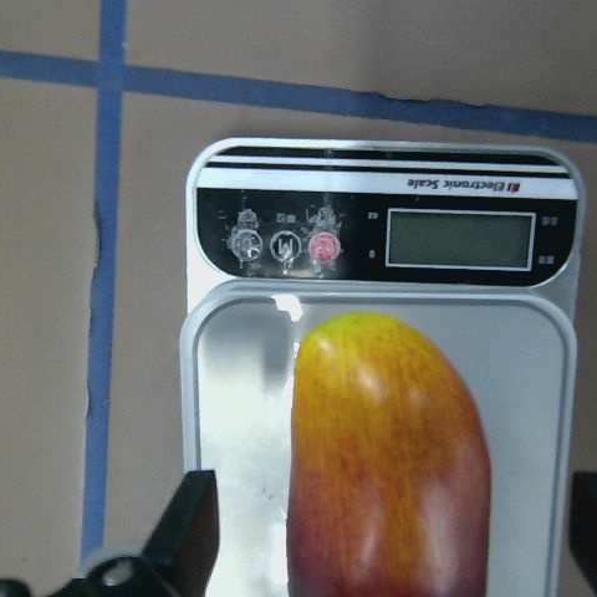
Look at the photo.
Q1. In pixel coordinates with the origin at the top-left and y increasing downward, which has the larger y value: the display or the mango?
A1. the mango

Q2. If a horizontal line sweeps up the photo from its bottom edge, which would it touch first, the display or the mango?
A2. the mango

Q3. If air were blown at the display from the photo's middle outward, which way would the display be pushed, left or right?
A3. right

